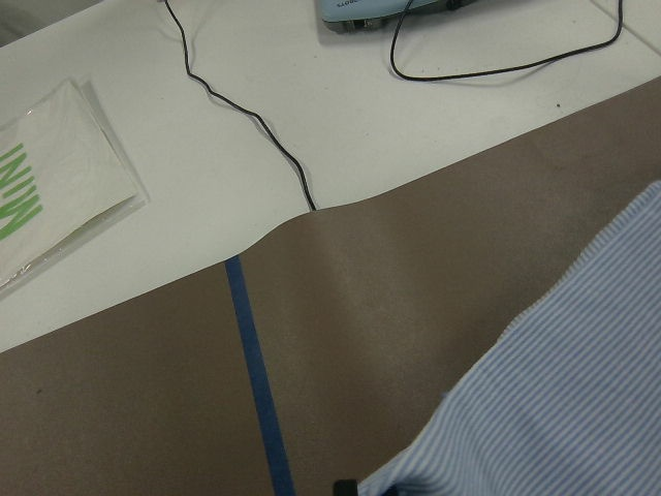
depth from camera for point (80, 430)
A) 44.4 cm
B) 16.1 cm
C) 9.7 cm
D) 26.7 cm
D) 26.7 cm
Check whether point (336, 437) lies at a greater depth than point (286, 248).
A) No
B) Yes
A) No
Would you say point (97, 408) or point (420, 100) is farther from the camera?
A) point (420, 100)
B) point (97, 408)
A) point (420, 100)
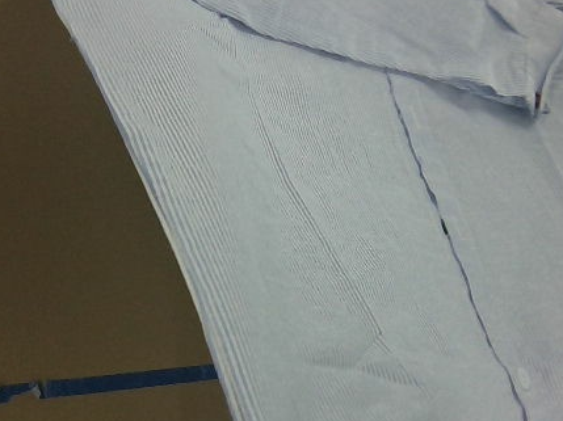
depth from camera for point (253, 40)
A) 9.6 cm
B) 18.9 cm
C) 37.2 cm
C) 37.2 cm
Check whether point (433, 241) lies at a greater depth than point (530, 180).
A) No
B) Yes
A) No
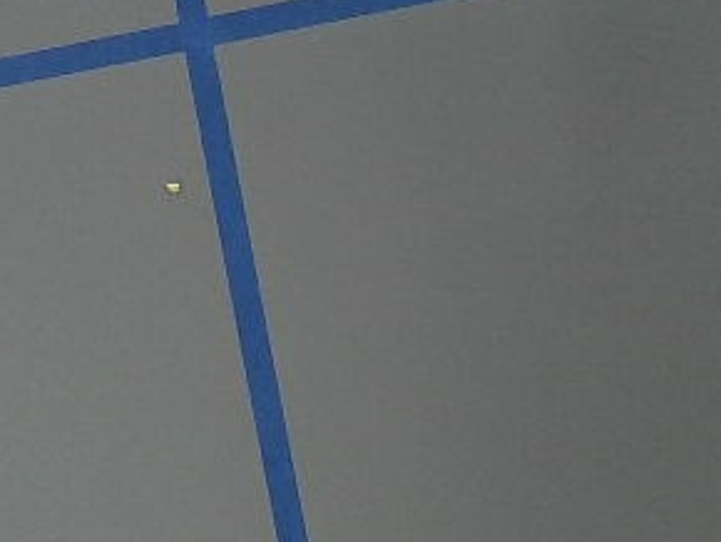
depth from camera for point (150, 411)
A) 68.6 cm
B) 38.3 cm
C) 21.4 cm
B) 38.3 cm
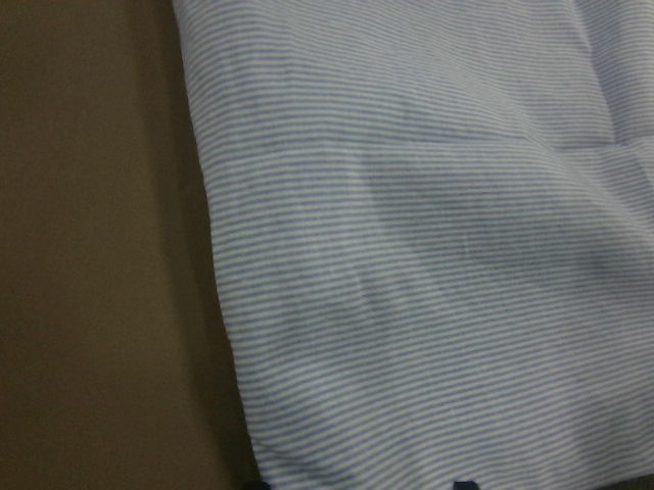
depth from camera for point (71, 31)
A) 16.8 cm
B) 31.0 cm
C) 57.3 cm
A) 16.8 cm
